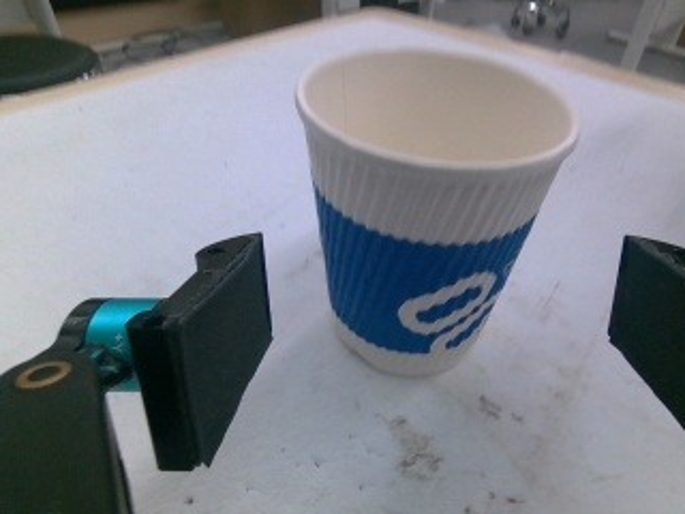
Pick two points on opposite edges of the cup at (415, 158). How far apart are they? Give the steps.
Physical size ≈ 9.6 cm
Opposite edges: (336, 314), (468, 54)
Size in pixels = √((468 - 336)² + (314 - 54)²) = 292 px
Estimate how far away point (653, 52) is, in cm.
285.9
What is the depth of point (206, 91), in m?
0.340
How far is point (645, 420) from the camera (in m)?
0.160
